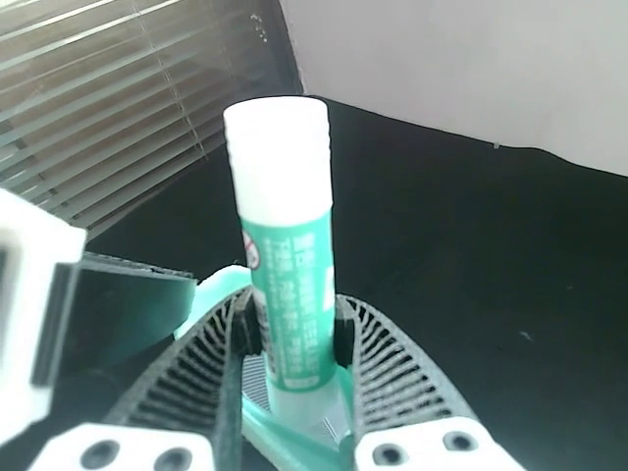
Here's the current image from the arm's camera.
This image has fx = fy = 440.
Are the camera and the point at (409, 212) separated by more than 22 centimeters? True or false?
Answer: true
Are the camera and the point at (44, 140) separated by more than 100 centimeters? True or false?
Answer: false
Are the camera and the point at (412, 59) separated by more than 20 centimeters? True or false?
Answer: true
